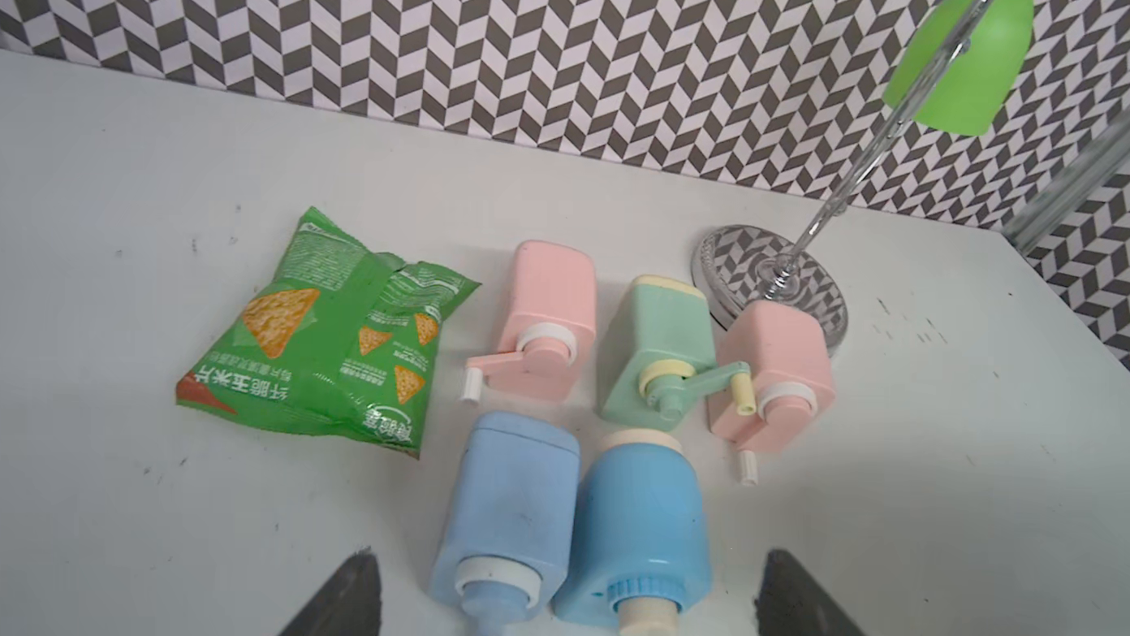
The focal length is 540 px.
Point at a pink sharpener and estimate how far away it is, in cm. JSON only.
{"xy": [551, 313], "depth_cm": 32.3}
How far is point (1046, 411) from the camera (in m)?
0.52
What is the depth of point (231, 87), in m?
0.53
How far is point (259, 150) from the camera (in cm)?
47.9
